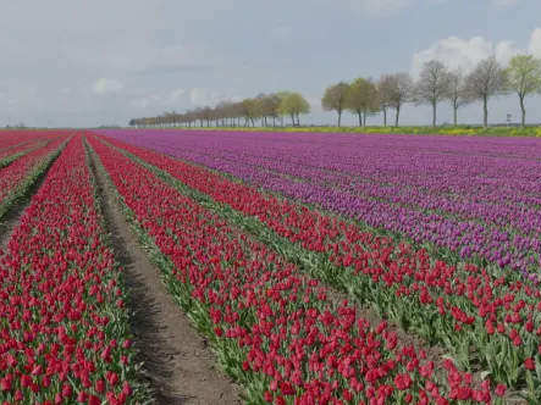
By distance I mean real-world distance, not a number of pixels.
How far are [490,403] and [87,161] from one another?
1089 inches

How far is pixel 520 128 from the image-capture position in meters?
61.6

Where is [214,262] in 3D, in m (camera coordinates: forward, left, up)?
(7.33, 0.86, -0.92)

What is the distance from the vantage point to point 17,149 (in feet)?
131

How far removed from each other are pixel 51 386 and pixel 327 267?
4.43 meters

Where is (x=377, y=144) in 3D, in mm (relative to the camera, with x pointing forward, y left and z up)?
(43396, -9390, 5105)

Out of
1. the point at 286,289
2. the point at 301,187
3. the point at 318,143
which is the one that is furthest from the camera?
the point at 318,143

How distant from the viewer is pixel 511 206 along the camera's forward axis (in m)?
12.2

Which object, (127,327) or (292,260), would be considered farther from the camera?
(292,260)

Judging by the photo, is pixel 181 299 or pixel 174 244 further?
pixel 174 244

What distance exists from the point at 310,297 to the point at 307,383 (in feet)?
7.59

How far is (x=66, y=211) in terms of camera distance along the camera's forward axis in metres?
11.8

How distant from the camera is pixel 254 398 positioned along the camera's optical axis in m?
3.98

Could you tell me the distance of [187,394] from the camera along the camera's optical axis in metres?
4.79

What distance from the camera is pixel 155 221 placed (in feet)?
34.7

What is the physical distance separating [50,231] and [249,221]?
4.19 metres

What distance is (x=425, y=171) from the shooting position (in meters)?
21.0

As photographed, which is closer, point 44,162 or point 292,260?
point 292,260

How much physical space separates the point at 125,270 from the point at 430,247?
5.38 m

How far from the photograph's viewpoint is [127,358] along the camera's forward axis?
4513 mm

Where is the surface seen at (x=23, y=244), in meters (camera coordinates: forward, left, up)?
(8.55, 4.49, -0.77)

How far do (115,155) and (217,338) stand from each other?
28415 millimetres

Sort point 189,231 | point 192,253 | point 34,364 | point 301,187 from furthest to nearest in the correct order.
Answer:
1. point 301,187
2. point 189,231
3. point 192,253
4. point 34,364
